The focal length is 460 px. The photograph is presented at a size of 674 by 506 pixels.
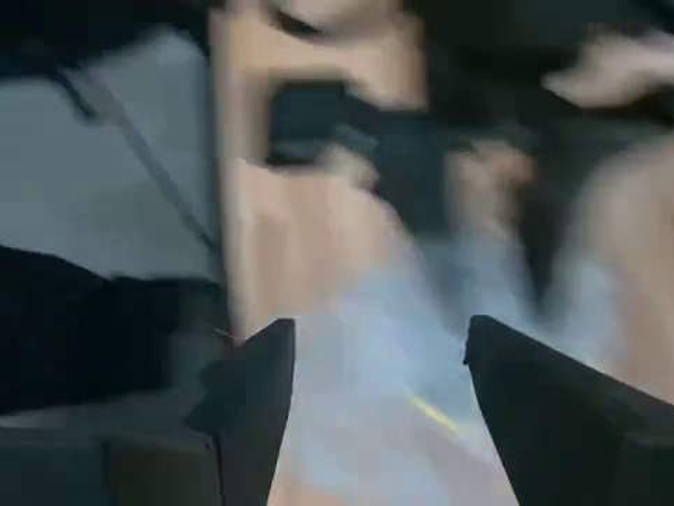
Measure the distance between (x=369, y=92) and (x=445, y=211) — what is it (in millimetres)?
265

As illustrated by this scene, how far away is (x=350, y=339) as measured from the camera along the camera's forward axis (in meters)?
0.332

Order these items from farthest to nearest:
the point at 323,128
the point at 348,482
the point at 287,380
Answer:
the point at 348,482 → the point at 323,128 → the point at 287,380

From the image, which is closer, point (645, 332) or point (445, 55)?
point (445, 55)

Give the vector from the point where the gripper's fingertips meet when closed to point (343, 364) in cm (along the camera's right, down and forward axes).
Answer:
(-0.6, 6.0, 21.5)

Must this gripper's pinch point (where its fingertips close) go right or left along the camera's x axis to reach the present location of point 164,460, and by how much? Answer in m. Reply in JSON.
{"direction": "left", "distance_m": 0.027}

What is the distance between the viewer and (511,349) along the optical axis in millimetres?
86

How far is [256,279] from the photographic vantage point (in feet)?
1.216

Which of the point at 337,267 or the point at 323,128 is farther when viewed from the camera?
the point at 337,267

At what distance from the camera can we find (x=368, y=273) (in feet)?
1.155

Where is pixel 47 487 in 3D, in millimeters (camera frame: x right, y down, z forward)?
(-23, 18, 35)

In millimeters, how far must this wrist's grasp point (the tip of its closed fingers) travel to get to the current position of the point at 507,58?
144

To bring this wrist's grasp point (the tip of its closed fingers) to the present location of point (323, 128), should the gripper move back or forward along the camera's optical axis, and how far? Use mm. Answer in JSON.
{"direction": "forward", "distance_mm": 84}

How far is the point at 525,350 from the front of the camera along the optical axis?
0.275ft

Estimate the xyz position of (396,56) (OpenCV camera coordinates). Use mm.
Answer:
(58, -192, 446)

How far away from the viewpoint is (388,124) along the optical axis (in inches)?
7.71

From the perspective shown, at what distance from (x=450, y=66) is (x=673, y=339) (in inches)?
9.01

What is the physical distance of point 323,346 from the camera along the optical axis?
0.333 metres

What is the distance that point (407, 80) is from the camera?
1.407ft

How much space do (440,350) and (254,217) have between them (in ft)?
0.631

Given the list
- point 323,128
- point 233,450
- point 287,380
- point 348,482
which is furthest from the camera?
point 348,482

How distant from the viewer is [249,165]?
423 mm

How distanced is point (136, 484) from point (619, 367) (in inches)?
12.59

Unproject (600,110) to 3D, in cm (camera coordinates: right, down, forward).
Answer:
(10.9, -5.9, 18.7)

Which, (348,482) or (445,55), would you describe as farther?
(348,482)

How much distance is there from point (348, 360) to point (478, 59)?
0.694ft
